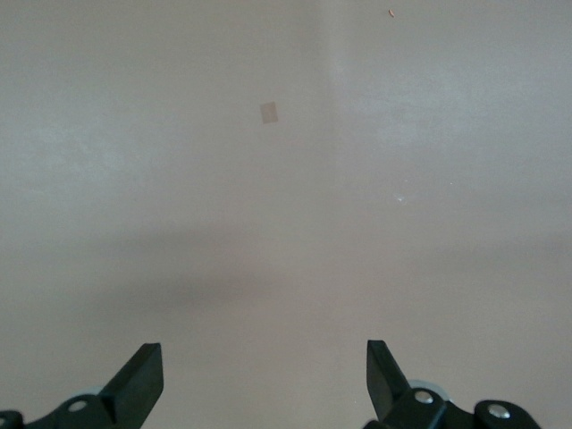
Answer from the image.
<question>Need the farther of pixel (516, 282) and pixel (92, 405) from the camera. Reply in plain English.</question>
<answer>That would be pixel (516, 282).</answer>
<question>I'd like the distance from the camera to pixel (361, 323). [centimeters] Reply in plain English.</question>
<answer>It's roughly 58.2 centimeters from the lens.</answer>
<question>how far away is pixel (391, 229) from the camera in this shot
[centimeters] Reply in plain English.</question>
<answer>About 55.5 centimeters from the camera.</answer>
